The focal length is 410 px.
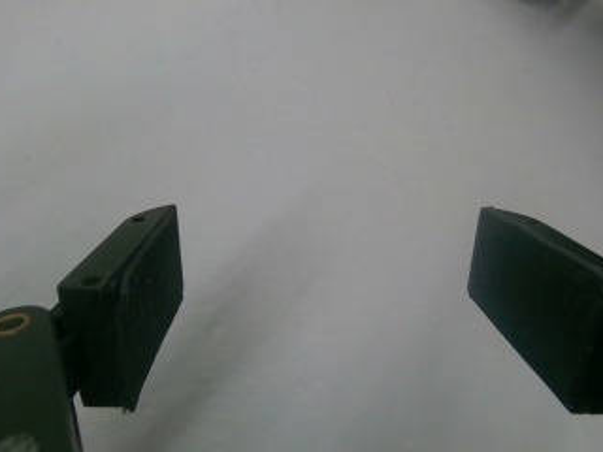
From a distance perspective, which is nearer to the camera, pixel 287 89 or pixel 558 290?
pixel 558 290

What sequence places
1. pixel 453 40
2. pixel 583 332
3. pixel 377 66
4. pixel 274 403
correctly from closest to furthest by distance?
pixel 583 332 < pixel 274 403 < pixel 377 66 < pixel 453 40

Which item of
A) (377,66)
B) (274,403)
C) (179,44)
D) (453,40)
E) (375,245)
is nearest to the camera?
(274,403)

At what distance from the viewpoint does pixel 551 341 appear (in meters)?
0.08

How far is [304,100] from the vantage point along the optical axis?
0.20m

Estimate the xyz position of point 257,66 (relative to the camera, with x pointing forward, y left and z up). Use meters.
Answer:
(0.202, 0.022, 0.079)

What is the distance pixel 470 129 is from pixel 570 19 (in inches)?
6.85

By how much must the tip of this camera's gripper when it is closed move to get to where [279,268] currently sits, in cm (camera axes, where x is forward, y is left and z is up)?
(4.5, 1.4, -1.4)

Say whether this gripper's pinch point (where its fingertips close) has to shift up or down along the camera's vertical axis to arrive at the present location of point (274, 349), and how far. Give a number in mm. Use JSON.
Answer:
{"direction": "down", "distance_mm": 41}

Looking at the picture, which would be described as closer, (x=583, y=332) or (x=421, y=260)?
(x=583, y=332)

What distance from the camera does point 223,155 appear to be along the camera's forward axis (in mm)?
173

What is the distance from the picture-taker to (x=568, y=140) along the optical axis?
0.807 ft

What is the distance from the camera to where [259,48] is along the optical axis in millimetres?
209

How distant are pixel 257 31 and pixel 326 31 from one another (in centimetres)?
4.1

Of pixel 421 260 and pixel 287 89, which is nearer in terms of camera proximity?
pixel 421 260

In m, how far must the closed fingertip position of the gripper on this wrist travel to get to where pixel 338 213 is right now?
0.07

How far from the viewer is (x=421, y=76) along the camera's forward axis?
23.5cm

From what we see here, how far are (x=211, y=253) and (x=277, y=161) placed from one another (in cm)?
5.3

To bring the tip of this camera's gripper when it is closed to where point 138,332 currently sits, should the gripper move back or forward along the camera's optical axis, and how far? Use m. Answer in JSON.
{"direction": "back", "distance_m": 0.040}

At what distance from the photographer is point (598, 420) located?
166 mm

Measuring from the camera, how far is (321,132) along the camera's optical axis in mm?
194

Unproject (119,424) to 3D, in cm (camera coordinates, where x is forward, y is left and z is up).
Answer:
(11.9, 5.4, -5.9)

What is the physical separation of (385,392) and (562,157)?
17.9 cm

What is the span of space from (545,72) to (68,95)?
28.2 centimetres

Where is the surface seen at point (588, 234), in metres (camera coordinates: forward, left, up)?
(0.214, -0.147, -0.004)

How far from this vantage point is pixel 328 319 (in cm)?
15.3
